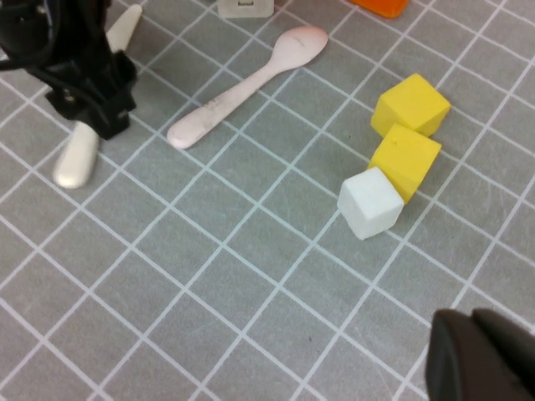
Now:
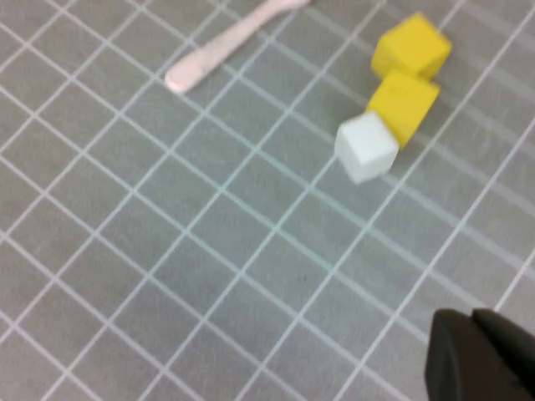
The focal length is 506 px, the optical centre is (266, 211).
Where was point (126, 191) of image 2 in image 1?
[124, 247]
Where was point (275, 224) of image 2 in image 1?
[278, 281]
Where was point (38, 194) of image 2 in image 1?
[32, 250]
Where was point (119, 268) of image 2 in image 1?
[113, 329]
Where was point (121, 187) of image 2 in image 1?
[119, 243]
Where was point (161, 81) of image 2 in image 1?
[163, 137]
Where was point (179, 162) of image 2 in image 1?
[179, 217]
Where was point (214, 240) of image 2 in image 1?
[214, 298]
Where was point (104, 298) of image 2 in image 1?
[95, 362]
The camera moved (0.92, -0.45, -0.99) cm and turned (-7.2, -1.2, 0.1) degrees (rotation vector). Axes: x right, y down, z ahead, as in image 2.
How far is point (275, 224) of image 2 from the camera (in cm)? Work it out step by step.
Match in image 1: (278, 281)
Lens distortion: small
Without the rotation = (278, 281) rotated by (7.2, 1.2, -0.1) degrees = (289, 217)
Parallax in x = 289 - 275 = 14 px
Pixels from centre = 289 - 266 = 23 px
Depth = (focal length × move right - pixels from centre × move ahead) / parallax = (506 × 0.92 - 23 × (-0.99)) / 14 = (465.52 - (-22.77)) / 14 = 488.29 / 14 = 34.9 cm
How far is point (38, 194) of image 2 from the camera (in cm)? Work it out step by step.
Match in image 1: (32, 250)
Lens distortion: small
Without the rotation = (32, 250) rotated by (7.2, 1.2, -0.1) degrees = (45, 187)
Parallax in x = 45 - 38 = 7 px, too small to triangulate
Estimated depth ≈ 36.4 cm
